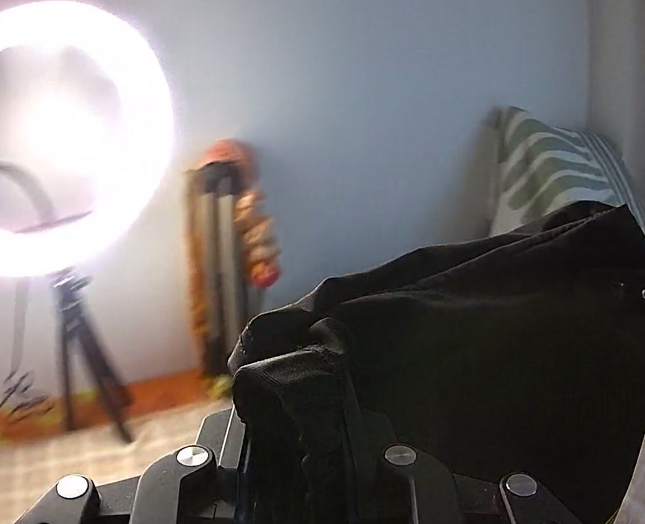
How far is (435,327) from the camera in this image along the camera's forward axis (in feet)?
0.483

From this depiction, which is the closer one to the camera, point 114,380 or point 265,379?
point 265,379

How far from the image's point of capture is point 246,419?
90 millimetres

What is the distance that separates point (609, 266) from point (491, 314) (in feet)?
0.245

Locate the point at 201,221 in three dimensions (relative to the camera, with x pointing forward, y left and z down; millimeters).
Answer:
(455, 144, -49)

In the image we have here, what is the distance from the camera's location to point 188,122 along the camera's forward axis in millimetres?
414

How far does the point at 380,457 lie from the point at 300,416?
21 millimetres

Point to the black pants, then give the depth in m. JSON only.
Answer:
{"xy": [486, 366], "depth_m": 0.145}

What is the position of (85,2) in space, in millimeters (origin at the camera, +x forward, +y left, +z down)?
(291, 239, -275)

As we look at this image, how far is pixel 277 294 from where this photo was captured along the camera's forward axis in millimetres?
572

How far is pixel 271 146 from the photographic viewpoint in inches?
19.14

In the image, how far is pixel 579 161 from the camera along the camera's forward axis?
0.665m

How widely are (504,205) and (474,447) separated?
0.660 meters

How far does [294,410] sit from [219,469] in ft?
0.074

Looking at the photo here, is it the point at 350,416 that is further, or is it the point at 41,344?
the point at 41,344

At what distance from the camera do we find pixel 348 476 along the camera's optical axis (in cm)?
7.1

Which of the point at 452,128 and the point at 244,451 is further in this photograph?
the point at 452,128

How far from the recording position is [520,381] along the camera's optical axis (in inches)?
5.62
